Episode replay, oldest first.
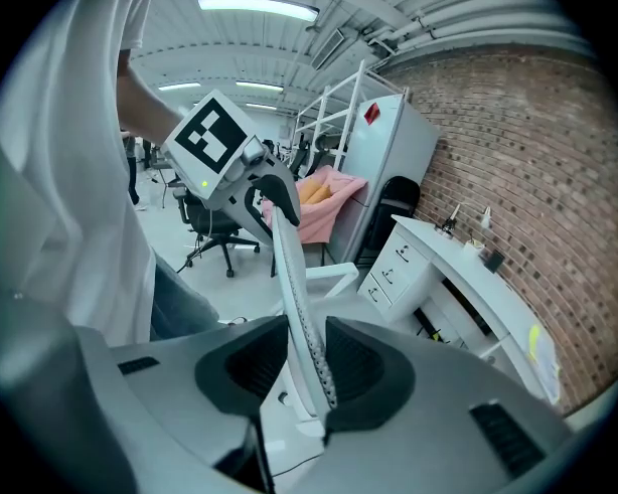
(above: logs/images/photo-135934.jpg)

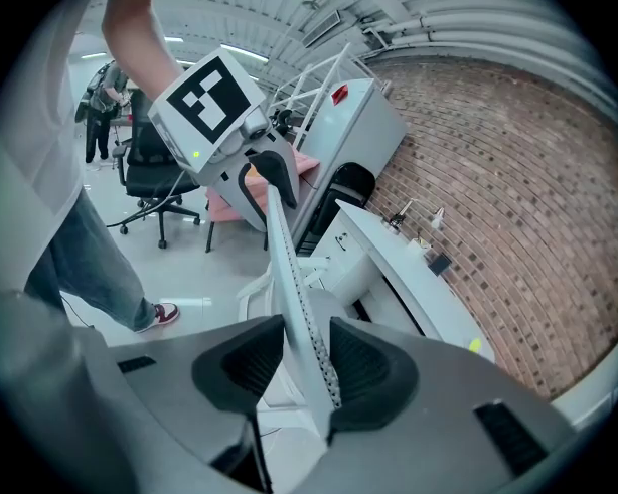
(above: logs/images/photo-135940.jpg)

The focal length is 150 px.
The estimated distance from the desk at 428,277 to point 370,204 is 87 cm.
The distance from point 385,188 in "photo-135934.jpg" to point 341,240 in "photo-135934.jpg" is 61 cm.
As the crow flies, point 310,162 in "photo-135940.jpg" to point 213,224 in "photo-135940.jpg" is 84 cm.
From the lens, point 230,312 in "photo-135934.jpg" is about 91 cm away.
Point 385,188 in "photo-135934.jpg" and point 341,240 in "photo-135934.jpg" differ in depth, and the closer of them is point 385,188 in "photo-135934.jpg".
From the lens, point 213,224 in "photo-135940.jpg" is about 102 cm away.
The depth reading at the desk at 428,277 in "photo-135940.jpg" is 66 cm.
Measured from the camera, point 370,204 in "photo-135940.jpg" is 133 cm away.
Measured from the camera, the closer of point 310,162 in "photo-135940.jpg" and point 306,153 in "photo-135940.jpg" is point 310,162 in "photo-135940.jpg".
